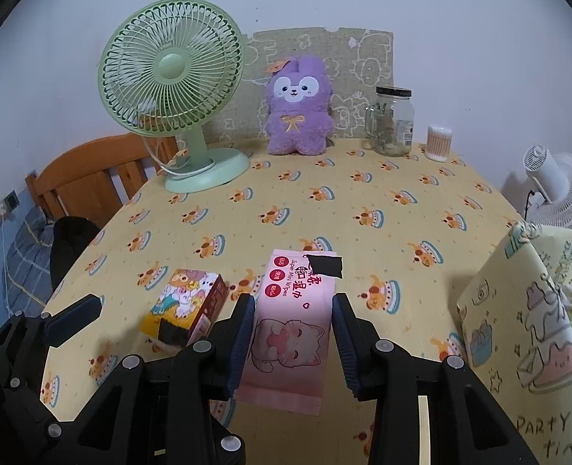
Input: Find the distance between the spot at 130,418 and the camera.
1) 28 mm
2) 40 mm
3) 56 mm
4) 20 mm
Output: 2) 40 mm
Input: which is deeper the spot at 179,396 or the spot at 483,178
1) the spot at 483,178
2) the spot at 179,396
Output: 1) the spot at 483,178
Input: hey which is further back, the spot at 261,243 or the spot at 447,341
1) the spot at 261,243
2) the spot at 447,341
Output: 1) the spot at 261,243
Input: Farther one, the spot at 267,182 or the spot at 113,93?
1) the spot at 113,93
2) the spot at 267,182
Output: 2) the spot at 267,182
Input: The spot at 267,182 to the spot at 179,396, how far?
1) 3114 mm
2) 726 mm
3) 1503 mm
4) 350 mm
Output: 4) 350 mm
